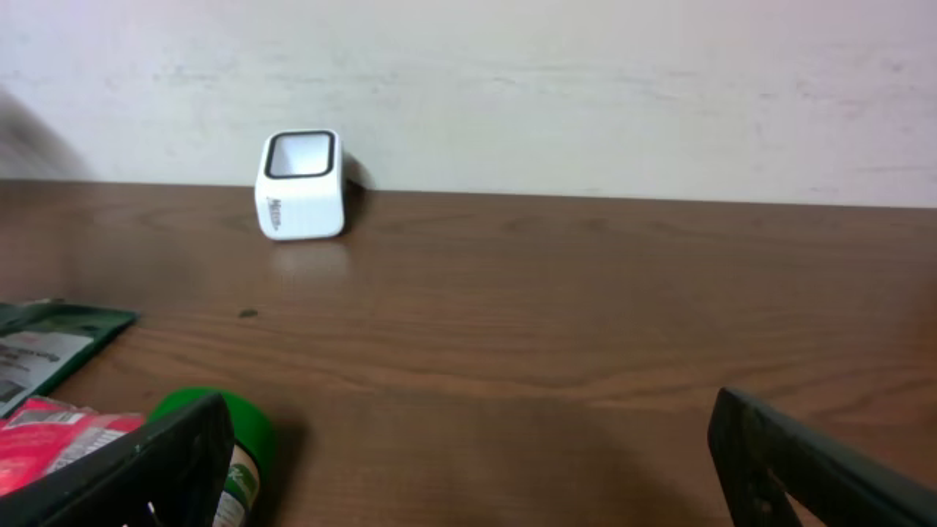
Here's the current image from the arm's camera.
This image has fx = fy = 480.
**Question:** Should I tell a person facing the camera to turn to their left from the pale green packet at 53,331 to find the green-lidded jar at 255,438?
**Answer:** yes

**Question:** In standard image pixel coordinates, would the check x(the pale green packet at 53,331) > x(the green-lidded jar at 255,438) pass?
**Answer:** no

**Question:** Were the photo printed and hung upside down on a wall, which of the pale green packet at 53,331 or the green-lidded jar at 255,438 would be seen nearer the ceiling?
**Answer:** the green-lidded jar

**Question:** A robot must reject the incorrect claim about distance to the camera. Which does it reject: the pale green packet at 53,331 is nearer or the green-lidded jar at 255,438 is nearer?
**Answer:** the pale green packet is nearer

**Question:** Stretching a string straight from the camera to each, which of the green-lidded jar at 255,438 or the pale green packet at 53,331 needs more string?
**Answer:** the pale green packet

